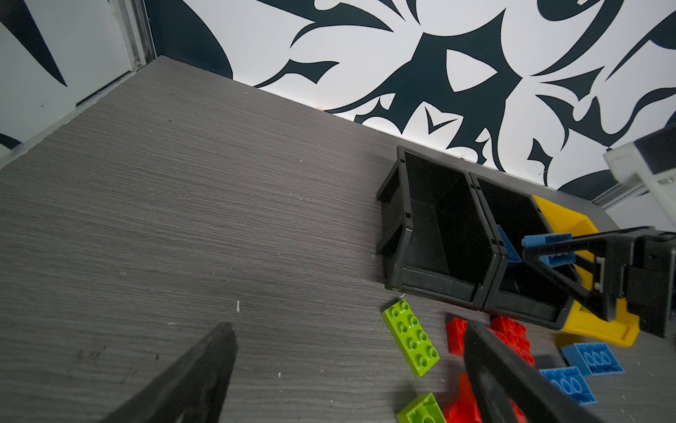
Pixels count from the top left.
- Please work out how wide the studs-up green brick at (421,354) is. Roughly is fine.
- The studs-up green brick at (421,354) measures 3 centimetres across.
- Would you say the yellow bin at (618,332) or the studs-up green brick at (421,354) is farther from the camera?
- For the yellow bin at (618,332) versus the studs-up green brick at (421,354), the deeper object is the yellow bin.
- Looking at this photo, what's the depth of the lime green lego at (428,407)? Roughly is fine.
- The lime green lego at (428,407) has a depth from the camera of 21 centimetres.
